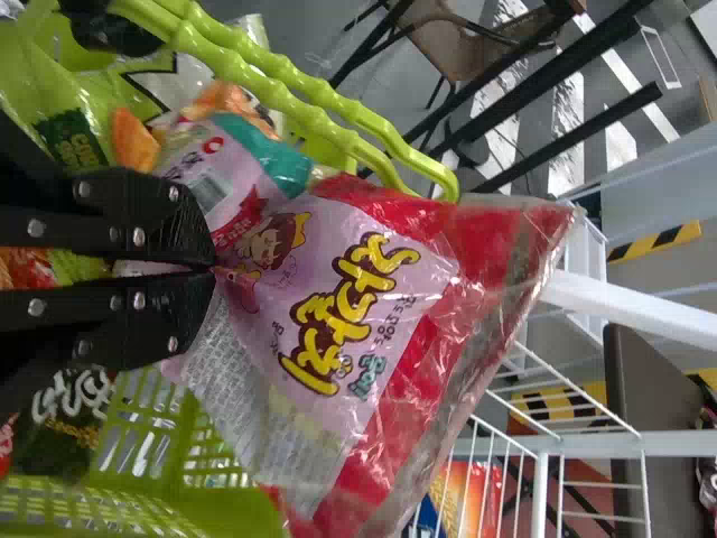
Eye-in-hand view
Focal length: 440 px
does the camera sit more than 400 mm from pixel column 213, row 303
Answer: no
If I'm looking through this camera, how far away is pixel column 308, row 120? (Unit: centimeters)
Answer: Close to 19.0 cm.
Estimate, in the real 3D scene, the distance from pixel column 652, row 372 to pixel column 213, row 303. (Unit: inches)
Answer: Just about 48.7 in.
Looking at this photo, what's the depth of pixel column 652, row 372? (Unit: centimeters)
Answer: Its depth is about 109.4 cm.
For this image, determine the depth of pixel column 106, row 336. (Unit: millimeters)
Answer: 118 mm, roughly.
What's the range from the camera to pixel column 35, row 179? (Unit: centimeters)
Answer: Its depth is about 10.1 cm.
